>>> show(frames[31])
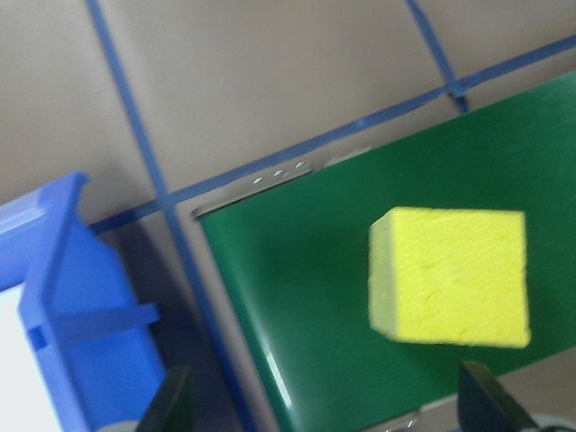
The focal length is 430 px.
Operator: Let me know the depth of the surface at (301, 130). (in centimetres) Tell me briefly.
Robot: Approximately 39.0 cm.
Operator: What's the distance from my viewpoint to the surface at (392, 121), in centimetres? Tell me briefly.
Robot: Around 38.4 cm.
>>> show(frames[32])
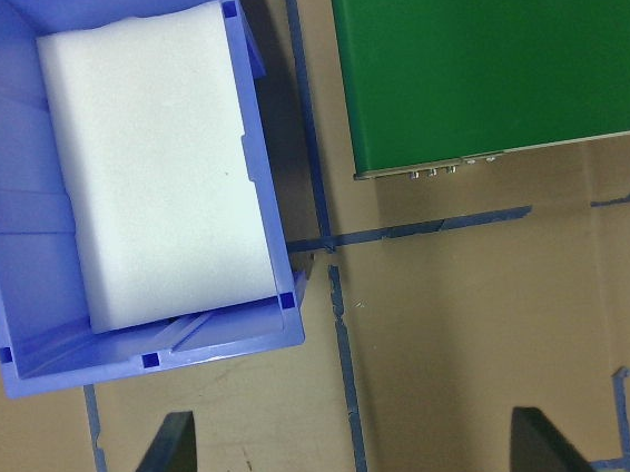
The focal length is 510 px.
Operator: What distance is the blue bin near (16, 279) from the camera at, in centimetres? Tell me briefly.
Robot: About 35.5 cm from the camera.
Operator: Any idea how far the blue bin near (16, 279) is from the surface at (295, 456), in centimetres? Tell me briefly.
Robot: Just about 28.3 cm.
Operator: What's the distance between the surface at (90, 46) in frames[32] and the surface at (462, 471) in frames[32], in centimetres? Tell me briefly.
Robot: Roughly 49.5 cm in a straight line.
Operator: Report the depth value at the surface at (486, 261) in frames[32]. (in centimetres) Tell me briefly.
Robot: 46.2 cm.
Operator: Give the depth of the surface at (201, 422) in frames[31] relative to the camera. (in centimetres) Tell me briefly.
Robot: 37.9 cm or so.
